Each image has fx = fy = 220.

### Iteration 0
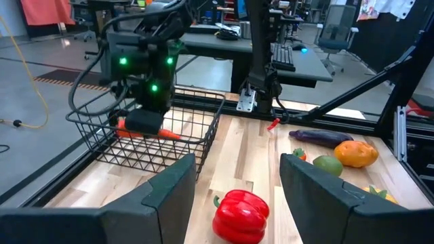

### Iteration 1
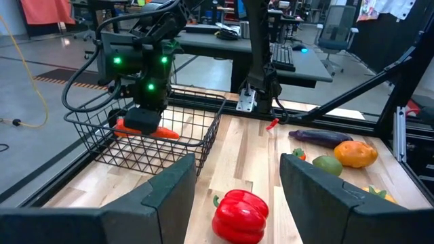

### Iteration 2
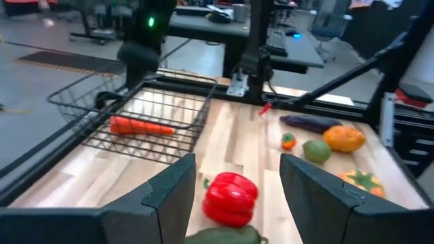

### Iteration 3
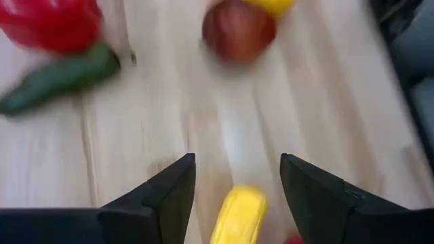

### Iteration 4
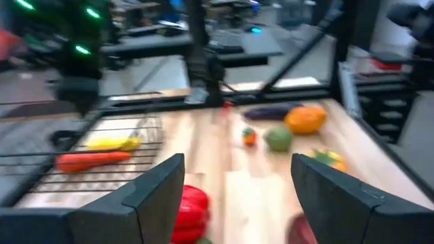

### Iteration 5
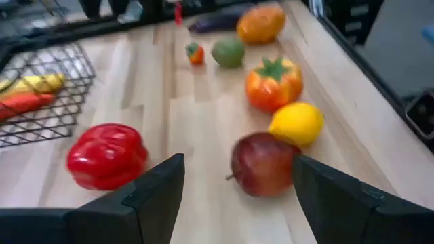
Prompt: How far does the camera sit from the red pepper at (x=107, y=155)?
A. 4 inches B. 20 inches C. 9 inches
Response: C

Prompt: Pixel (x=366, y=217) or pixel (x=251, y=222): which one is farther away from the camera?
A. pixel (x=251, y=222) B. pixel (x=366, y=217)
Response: A

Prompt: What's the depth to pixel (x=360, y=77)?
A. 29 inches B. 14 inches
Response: B

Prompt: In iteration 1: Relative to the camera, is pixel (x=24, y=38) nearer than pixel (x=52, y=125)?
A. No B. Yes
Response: A

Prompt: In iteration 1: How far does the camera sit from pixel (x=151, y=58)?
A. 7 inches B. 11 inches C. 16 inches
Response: C

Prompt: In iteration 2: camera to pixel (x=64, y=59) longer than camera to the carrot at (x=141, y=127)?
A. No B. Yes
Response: B

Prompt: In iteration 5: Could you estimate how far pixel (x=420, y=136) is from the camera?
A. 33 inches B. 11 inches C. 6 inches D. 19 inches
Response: B

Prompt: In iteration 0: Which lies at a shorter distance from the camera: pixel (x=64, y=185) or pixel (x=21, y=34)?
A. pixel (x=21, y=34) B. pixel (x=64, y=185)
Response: B

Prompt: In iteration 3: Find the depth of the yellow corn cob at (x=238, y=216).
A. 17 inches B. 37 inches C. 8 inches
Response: C

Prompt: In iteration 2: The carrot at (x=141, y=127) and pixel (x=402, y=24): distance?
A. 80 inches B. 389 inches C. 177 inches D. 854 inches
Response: C

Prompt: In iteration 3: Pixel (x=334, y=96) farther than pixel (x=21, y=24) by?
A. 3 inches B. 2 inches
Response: A

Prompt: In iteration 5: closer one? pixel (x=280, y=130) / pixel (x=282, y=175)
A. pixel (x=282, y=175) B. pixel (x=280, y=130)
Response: A

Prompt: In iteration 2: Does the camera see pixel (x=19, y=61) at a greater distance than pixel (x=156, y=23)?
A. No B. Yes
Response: B

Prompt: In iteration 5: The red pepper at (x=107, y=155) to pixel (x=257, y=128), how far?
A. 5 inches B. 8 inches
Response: B

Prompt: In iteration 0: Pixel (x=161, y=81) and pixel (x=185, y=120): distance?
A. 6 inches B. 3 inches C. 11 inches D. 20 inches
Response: C

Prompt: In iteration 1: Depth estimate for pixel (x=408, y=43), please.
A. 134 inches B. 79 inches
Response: A

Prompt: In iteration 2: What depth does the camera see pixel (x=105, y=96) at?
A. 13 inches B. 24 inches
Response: B

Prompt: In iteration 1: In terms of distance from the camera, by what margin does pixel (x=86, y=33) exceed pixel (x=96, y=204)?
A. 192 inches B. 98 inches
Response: A

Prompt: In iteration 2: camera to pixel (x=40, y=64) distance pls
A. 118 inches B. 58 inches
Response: A

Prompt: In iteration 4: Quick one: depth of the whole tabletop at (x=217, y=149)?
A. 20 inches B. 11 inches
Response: A

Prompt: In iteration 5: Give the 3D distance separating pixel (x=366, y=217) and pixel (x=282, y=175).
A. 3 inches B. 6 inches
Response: B

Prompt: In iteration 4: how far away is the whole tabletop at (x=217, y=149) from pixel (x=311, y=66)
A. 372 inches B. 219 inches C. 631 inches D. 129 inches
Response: D

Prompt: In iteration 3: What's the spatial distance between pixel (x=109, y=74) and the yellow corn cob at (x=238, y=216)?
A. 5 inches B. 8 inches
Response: B

